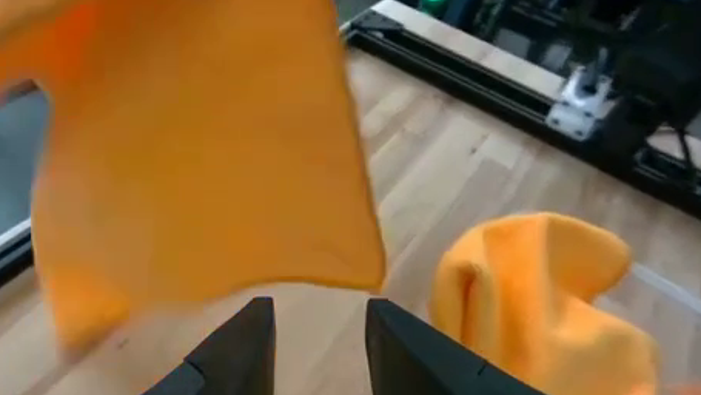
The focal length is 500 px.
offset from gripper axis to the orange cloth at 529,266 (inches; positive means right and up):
(+5, -2)
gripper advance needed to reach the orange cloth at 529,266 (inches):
6
